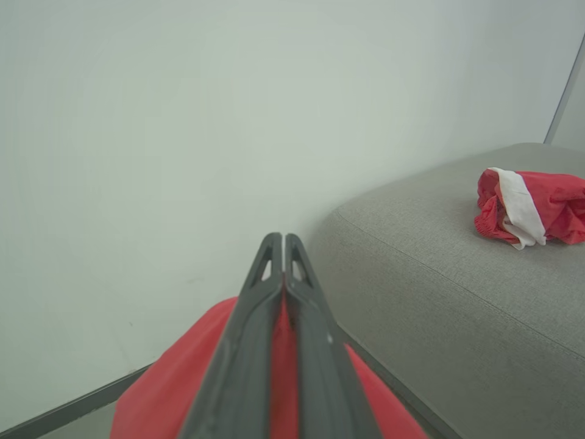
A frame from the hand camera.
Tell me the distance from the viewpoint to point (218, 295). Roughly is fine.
0.62 metres

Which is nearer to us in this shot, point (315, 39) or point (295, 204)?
point (315, 39)

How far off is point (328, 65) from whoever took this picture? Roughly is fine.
0.55 metres

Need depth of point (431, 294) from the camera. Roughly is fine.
0.45 metres

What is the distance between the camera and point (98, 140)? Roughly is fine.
0.38 metres

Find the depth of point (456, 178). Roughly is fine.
0.73 metres

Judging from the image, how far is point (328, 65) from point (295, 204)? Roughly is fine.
0.27 metres

